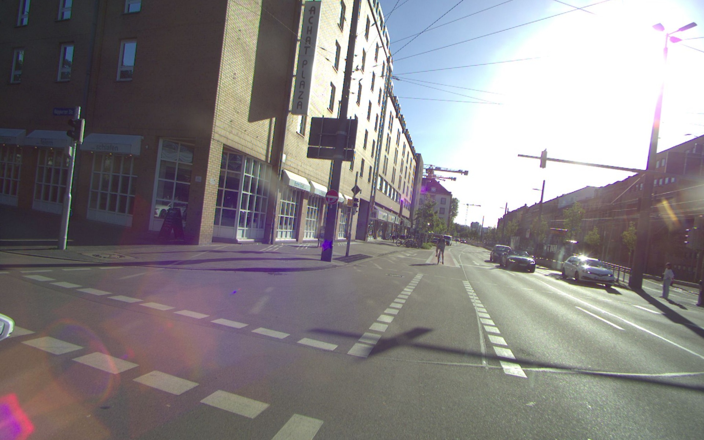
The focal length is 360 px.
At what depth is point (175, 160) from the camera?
14938 mm

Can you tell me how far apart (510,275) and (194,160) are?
1773 cm

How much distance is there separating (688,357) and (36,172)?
24301mm

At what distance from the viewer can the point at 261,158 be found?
17016mm

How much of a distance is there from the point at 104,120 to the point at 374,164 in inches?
1129

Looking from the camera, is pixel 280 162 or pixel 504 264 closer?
pixel 280 162

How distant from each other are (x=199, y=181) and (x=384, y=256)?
1463cm

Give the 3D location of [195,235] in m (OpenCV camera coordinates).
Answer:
(-5.86, 0.20, 13.46)

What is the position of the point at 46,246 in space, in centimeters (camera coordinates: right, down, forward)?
(-814, 42, 960)

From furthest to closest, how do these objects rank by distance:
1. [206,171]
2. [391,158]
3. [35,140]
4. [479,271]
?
[391,158]
[479,271]
[35,140]
[206,171]

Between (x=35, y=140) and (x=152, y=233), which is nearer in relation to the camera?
(x=152, y=233)

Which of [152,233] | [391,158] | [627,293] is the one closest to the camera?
[152,233]

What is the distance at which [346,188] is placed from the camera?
31.1 m

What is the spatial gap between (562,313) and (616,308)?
3983 millimetres

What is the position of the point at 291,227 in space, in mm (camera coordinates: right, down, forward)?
(-3722, -133, 21604)

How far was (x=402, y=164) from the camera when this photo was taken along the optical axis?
204 ft

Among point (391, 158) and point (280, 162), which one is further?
point (391, 158)

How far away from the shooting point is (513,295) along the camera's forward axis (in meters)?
12.3

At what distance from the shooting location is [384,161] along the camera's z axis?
4694 centimetres

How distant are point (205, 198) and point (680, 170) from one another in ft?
66.8

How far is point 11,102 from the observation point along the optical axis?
1799cm

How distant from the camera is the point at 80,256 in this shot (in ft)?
29.1

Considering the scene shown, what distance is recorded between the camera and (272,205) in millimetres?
18579
